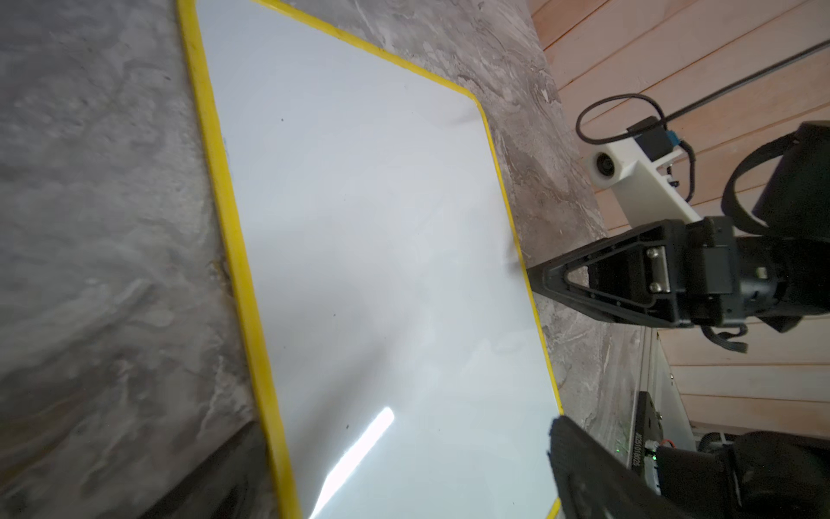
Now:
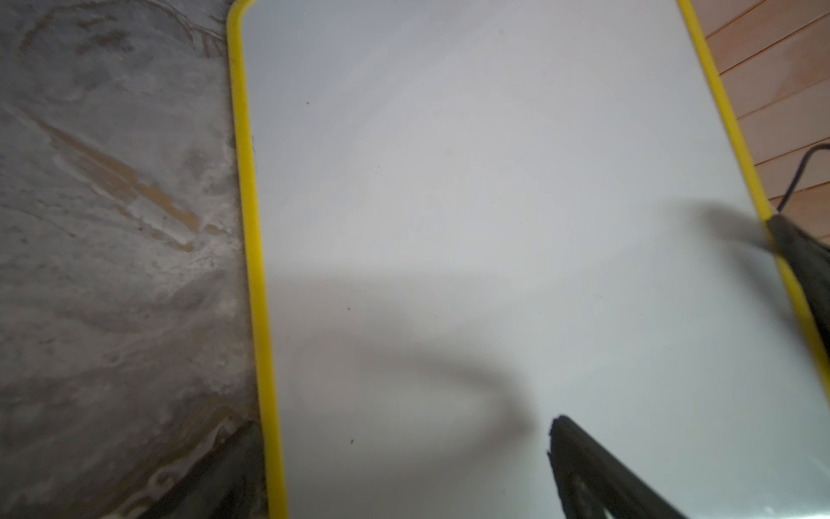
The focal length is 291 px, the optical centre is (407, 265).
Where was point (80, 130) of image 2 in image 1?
out of view
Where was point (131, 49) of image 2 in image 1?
out of view
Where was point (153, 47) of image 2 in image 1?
out of view
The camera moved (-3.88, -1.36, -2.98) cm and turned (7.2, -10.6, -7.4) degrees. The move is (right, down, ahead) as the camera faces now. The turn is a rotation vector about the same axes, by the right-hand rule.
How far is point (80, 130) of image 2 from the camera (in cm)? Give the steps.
In image 1: out of view, so can't triangulate
Depth ~ 9.2 cm
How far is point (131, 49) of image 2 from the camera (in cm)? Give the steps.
In image 1: out of view, so can't triangulate
Depth ~ 10.4 cm
